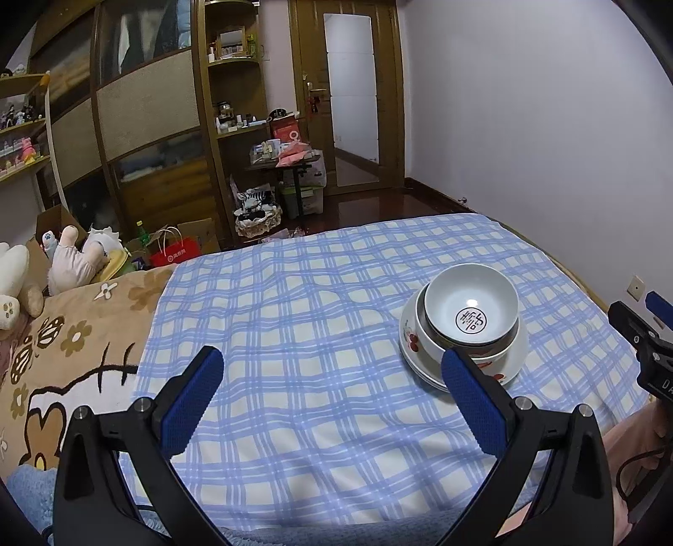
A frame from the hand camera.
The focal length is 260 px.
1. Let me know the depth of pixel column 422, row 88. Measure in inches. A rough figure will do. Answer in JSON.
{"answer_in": 63}
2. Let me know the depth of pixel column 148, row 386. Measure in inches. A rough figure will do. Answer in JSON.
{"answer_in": 11}
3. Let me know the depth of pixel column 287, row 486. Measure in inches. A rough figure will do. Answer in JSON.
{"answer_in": 8}
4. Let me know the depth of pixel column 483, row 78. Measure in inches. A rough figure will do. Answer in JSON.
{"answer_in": 40}
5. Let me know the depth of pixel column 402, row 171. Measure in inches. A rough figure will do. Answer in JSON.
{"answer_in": 87}
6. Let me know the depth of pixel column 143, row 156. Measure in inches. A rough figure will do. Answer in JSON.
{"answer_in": 44}
